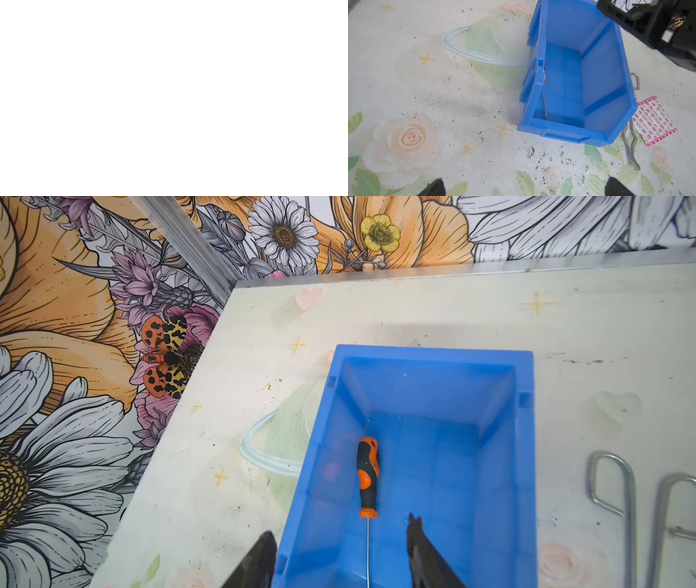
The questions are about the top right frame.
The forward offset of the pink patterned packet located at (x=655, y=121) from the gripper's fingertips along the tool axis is 25.7 centimeters.
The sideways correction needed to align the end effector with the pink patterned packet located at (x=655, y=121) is 30.9 centimeters right.
